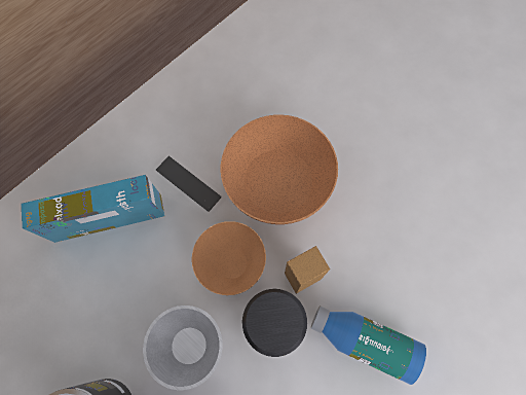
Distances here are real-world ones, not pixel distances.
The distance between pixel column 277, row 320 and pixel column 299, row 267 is 6.9 cm.
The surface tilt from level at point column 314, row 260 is 0 deg.
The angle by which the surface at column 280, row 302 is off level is 0 deg.
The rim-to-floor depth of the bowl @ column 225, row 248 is 4.4 cm.
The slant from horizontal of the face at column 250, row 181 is 2 deg.
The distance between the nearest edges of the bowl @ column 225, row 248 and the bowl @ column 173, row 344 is 2.3 cm.
